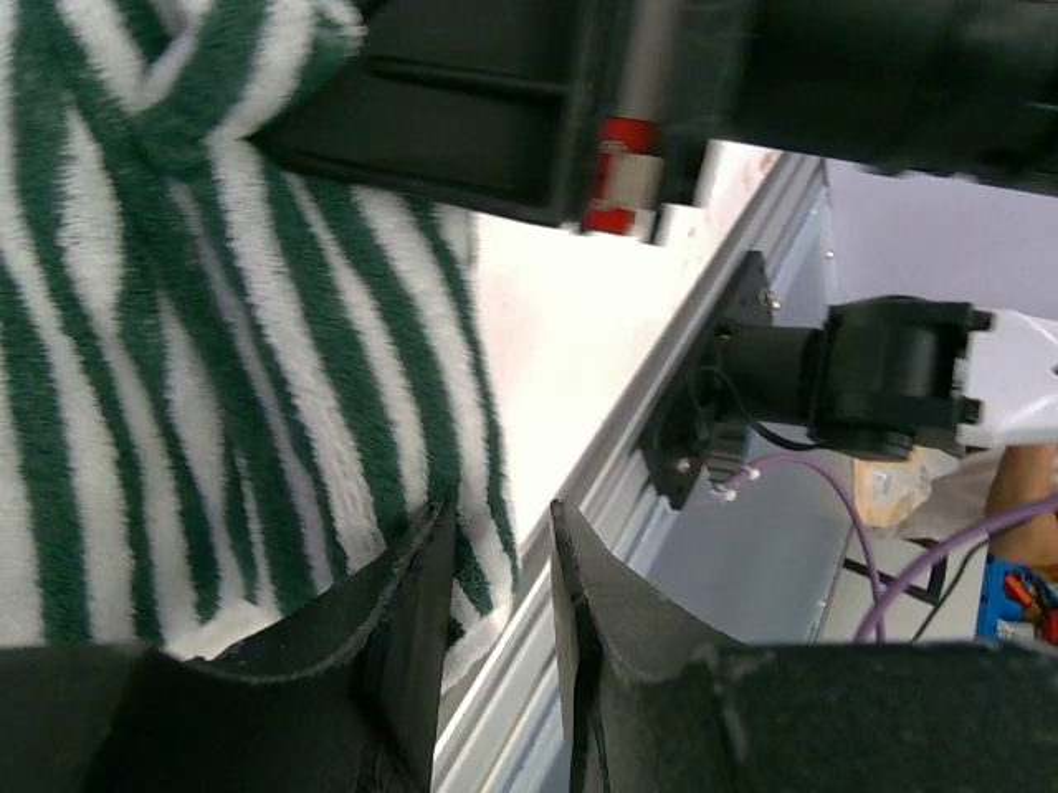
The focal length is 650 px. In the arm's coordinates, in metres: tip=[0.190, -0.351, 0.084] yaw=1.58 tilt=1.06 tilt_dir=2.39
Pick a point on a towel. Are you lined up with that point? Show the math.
Towel: pixel (243, 372)
Spot straight below the gripper: (487, 503)
Gap right in the image ≈ -0.036 m
Gap up in the image ≈ 0.031 m
Image right, in the arm's axes = (cos(yaw), sin(yaw)) = (cos(1.58), sin(1.58)) = (-0.009, 1.000)
Image up, in the arm's axes = (-sin(yaw), cos(yaw)) = (-1.000, -0.009)
Move = gap right × image right + gap up × image up = -0.036 × (-0.009, 1.000) + 0.031 × (-1.000, -0.009) = (-0.031, -0.036) m
New position = tip + move = (0.190, -0.351) + (-0.031, -0.036) = (0.159, -0.387) m
Length of the move = √((-0.031)² + (-0.036)²) = 0.048 m
Lined up (within 0.02 m)? 0.048 ≥ 0.02, so no
